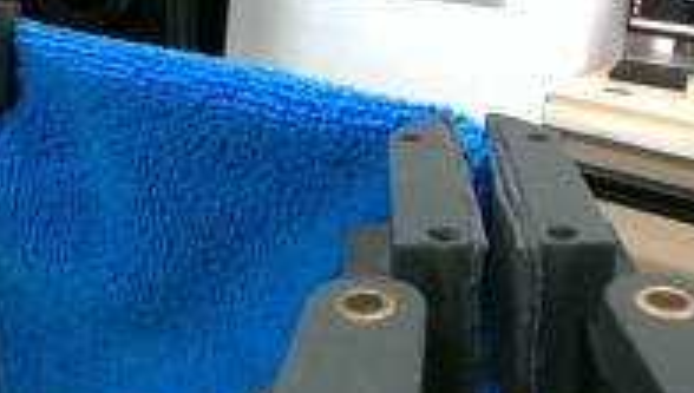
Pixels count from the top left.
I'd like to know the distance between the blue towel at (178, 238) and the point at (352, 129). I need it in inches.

2.3

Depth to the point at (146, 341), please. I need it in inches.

7.4

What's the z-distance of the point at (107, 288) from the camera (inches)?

7.4

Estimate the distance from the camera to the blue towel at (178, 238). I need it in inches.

6.8

